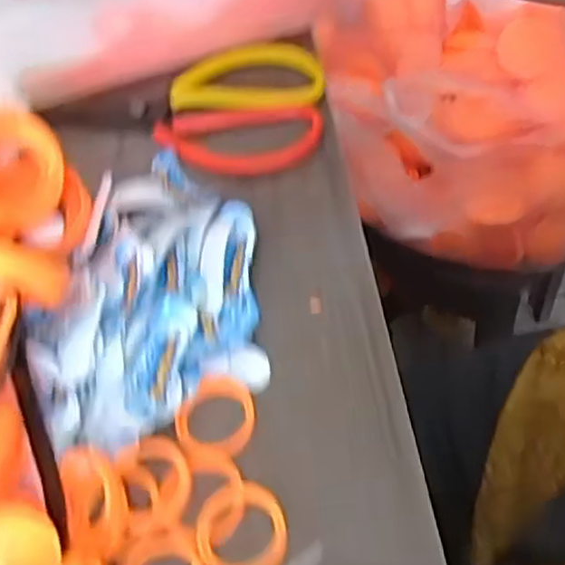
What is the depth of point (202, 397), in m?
0.295
